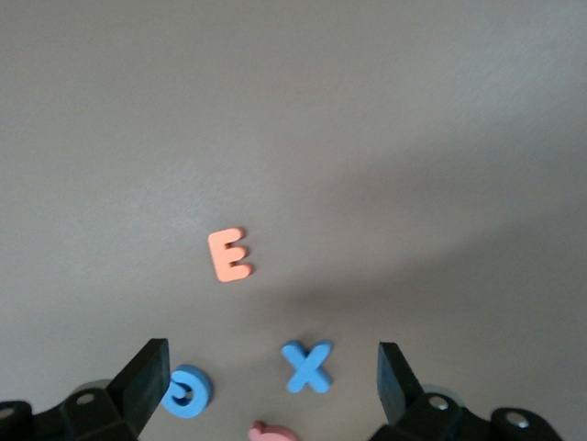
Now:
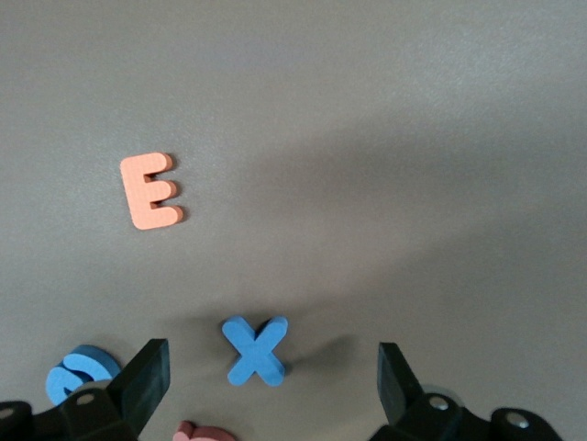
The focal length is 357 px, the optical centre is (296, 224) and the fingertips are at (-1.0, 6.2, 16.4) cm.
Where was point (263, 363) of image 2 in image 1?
[312, 376]
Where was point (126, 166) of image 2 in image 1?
[211, 239]
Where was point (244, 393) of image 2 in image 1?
[299, 399]
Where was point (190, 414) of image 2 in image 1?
[260, 416]
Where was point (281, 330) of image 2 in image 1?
[325, 350]
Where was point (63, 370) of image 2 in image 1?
[171, 383]
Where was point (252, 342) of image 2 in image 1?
[304, 360]
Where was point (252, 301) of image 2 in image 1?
[304, 329]
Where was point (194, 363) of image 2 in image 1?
[262, 377]
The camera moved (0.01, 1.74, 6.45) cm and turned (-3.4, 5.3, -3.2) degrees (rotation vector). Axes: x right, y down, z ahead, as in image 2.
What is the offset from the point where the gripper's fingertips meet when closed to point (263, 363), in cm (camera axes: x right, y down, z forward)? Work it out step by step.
Match in image 1: (312, 376)
Lens distortion: small
With the camera's turn undone = (312, 376) rotated by (3.4, -5.3, 3.2) degrees = (271, 351)
Disparity in y = 351 − 363 = -12 px
Pixels from centre = 351 − 224 = 127 px
Depth = (focal length × move down − pixels from centre × move ahead) / disparity = (357 × 1.74 − 127 × 6.45) / (-12) = (621.18 − 819.15) / (-12) = -197.97 / (-12) = 16.5 cm
Right of the camera = (x − centre x) × depth / focal length = (263 − 296) × 16.5 / 357 = -1.5 cm
Down from the camera = (y − centre y) × depth / focal length = (363 − 224) × 16.5 / 357 = 6.4 cm
From the fingertips = (right, down, depth) − fingertips = (-1.5, 6.4, 16.5) − (-1.0, 6.2, 16.4) = (-0.5, 0.2, 0.1) cm
Between the fingers? yes
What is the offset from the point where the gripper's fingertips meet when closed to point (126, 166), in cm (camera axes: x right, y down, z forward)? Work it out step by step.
Match in image 1: (211, 239)
Lens distortion: small
With the camera's turn undone = (211, 239) rotated by (3.4, -5.3, 3.2) degrees = (175, 212)
Disparity in x = 175 − 126 = 49 px
Pixels from centre = 175 − 296 = -121 px
Depth = (focal length × move right − pixels from centre × move ahead) / disparity = (357 × 0.01 − (-121) × 6.45) / 49 = (3.57 − (-780.45)) / 49 = 784.02 / 49 = 16.0 cm
Right of the camera = (x − centre x) × depth / focal length = (126 − 296) × 16.0 / 357 = -7.6 cm
Down from the camera = (y − centre y) × depth / focal length = (166 − 224) × 16.0 / 357 = -2.6 cm
From the fingertips = (right, down, depth) − fingertips = (-7.6, -2.6, 16.0) − (-1.0, 6.2, 16.4) = (-6.6, -8.8, -0.4) cm
Between the fingers? no
